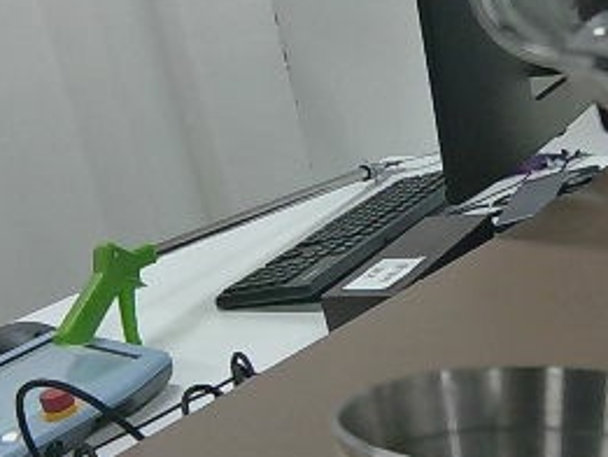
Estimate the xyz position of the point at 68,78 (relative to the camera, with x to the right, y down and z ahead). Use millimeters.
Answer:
(-595, -384, 2879)

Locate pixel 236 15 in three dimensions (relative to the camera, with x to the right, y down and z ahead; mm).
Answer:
(-150, -483, 2502)

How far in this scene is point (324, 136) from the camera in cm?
254.4

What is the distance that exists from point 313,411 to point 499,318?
0.532ft

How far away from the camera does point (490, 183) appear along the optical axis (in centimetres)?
100.5

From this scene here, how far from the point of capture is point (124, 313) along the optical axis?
1.19m

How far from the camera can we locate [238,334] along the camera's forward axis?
1.16 meters

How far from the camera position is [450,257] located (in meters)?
1.06

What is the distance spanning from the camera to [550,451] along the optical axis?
5.66 inches

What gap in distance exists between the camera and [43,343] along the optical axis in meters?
1.19

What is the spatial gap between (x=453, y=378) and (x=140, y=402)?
2.968ft

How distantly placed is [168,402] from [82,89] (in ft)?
6.40

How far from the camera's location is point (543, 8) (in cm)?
15.3

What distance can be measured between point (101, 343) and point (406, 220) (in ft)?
1.34

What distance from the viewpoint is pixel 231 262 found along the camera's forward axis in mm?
1436

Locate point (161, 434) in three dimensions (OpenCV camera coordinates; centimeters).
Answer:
(-9.0, 13.2, 71.2)

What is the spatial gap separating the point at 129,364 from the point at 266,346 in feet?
0.45

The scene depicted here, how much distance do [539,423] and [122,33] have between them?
2.60 metres
